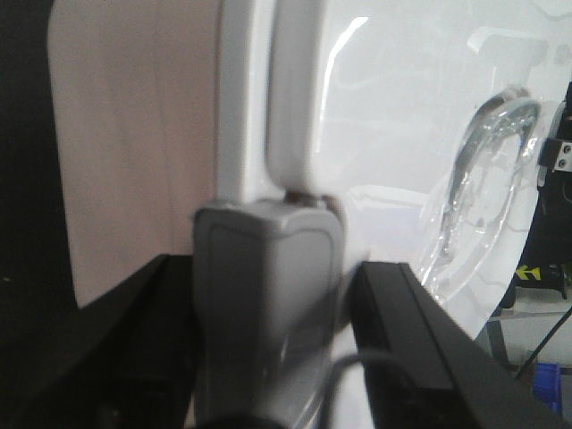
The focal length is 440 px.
depth of the grey latch at (269, 304):
8.9 centimeters
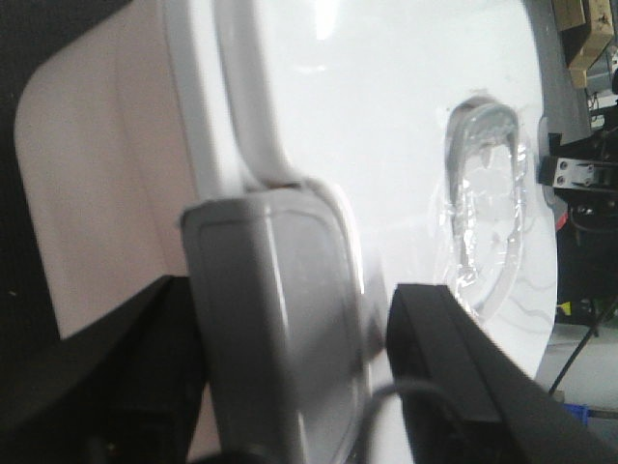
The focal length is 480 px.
depth of the grey latch at (271, 388):
9.1 centimeters
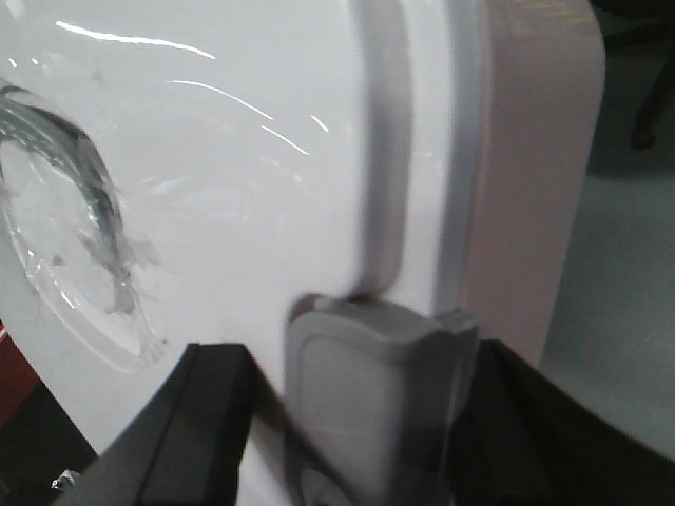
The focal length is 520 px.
depth of the spot at (536, 396):
8.5 centimeters
